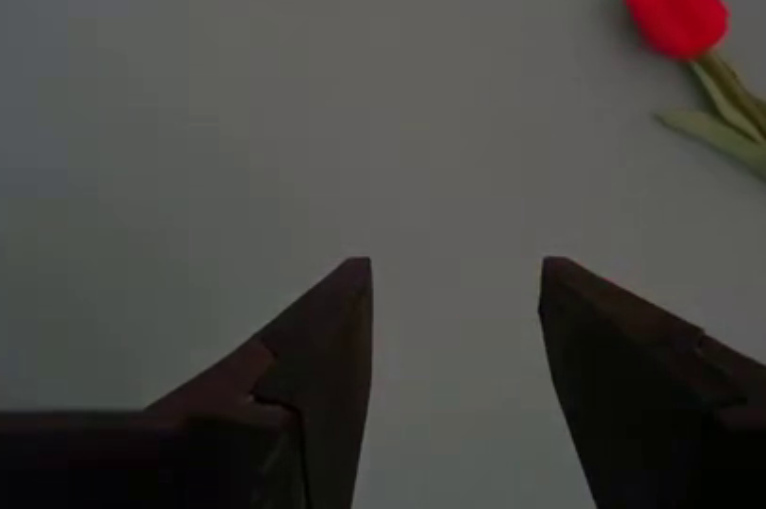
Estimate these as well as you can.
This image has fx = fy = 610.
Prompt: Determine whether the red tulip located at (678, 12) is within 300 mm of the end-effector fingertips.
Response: yep

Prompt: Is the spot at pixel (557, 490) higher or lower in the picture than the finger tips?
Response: lower

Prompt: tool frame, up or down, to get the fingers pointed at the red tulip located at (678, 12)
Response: up

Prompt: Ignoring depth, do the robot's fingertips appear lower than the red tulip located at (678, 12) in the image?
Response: yep

